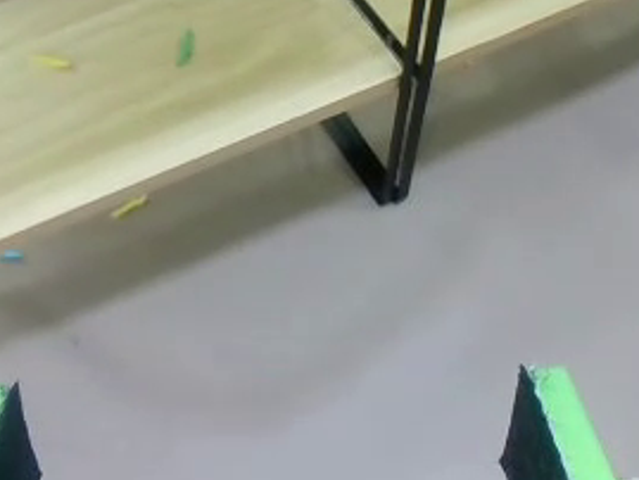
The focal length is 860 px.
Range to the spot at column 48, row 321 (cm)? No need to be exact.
The depth is 62 cm.

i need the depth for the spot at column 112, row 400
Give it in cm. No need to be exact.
60 cm or so.

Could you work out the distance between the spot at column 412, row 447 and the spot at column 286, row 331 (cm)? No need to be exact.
I'd say 12 cm.

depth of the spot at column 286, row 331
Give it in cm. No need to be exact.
That's 63 cm.

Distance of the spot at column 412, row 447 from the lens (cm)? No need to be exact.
59 cm.

